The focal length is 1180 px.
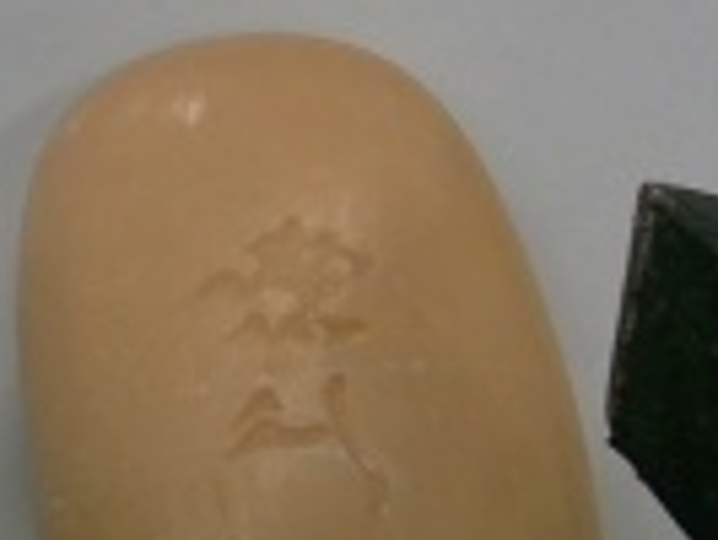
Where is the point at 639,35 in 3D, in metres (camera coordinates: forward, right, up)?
(0.176, 0.038, 0.033)

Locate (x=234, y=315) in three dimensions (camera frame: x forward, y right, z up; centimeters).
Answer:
(12.4, -1.3, -0.5)

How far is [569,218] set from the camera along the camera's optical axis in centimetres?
16.3

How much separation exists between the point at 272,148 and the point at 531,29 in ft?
0.18

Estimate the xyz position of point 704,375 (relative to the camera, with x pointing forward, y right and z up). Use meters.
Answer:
(0.095, 0.024, -0.007)

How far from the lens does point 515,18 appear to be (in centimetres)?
17.4

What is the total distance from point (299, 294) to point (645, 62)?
0.07 metres

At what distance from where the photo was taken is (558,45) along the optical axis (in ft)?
0.57

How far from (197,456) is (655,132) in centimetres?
8.5

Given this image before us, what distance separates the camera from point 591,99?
171mm

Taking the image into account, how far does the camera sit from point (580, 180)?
16.6 cm

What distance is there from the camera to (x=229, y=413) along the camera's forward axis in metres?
0.12

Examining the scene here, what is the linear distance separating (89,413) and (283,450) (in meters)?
0.02

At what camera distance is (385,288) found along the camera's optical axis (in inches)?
5.02

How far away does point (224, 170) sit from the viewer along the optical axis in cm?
13.1

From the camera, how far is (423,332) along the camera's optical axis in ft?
0.41
